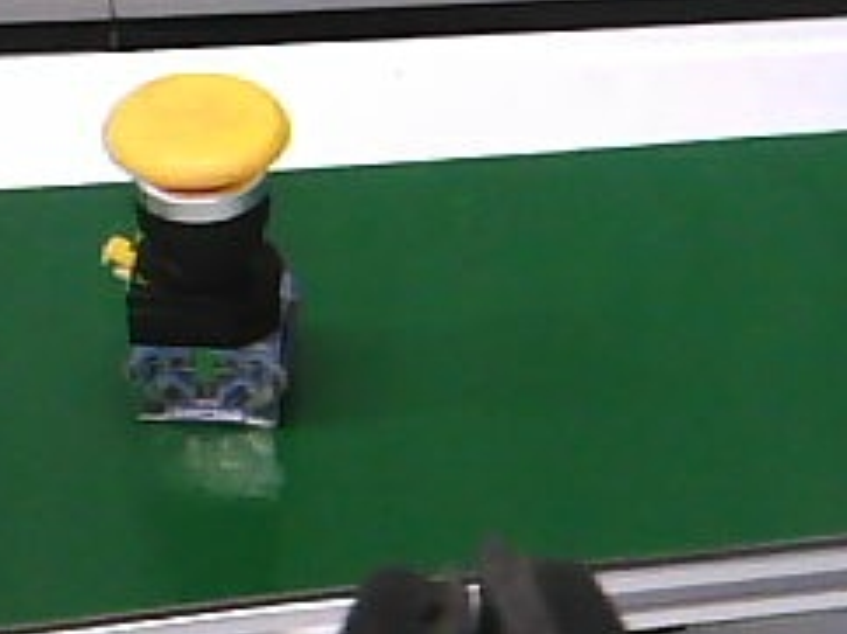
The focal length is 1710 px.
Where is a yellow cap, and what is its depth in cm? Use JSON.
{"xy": [187, 131], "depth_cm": 35.7}
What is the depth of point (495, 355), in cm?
41.3
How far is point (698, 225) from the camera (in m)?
0.457
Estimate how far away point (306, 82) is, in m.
0.628
